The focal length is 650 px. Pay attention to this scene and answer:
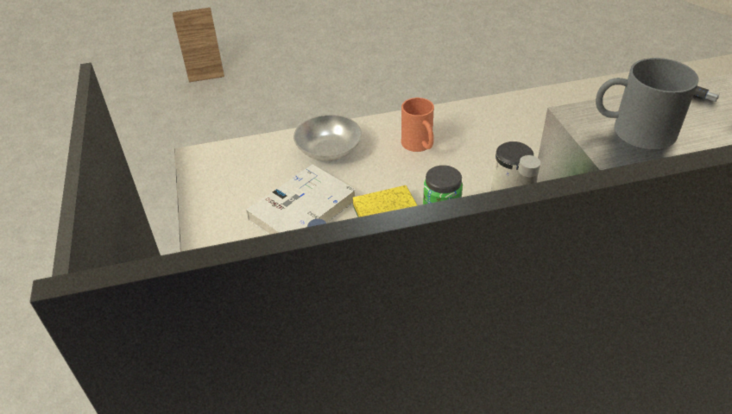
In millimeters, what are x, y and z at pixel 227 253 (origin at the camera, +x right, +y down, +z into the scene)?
(-99, 33, 467)

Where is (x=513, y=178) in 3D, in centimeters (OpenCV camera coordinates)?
(26.0, -5.1, 115.3)

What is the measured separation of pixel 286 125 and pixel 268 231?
178.9cm

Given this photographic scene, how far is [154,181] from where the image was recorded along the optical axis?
8.735 feet

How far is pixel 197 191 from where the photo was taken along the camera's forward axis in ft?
4.208

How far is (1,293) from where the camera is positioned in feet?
7.382

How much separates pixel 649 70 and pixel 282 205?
651 mm

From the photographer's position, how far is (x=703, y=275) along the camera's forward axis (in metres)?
0.629

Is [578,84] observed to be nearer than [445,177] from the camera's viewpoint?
No

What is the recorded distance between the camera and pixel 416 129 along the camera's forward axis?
131.6cm

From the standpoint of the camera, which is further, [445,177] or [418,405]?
[445,177]

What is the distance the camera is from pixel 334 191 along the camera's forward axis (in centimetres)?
123.1

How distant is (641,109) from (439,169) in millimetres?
359

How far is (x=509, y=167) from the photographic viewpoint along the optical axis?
1.140 metres

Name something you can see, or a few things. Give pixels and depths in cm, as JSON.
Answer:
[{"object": "bowl", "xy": [327, 137], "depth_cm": 139.2}, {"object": "mug", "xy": [649, 106], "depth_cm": 89.3}, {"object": "book", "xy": [301, 202], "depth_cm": 121.0}]

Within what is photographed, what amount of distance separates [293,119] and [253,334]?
2494 mm

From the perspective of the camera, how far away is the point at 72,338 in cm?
47.2

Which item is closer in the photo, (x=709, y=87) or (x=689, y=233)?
(x=689, y=233)
